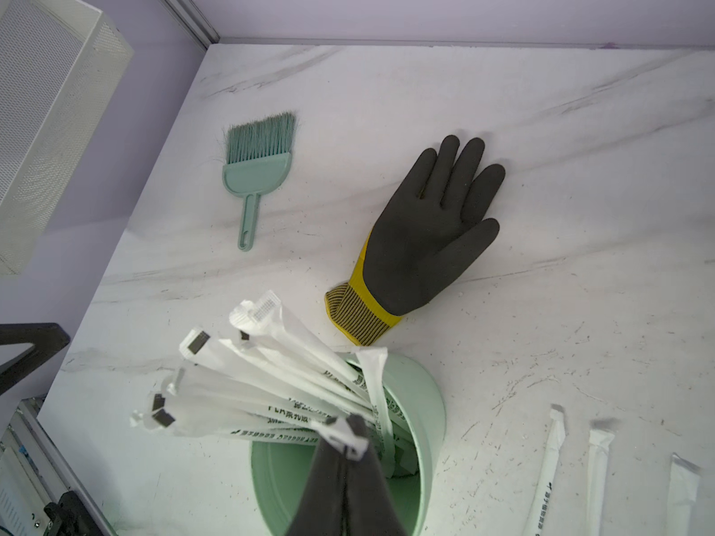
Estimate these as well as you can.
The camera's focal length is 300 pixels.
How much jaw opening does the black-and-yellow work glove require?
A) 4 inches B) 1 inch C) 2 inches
A

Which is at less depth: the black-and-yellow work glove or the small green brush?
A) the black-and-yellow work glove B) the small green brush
A

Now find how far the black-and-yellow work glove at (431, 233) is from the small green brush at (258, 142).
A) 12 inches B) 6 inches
A

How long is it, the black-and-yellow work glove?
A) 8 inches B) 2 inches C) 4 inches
A

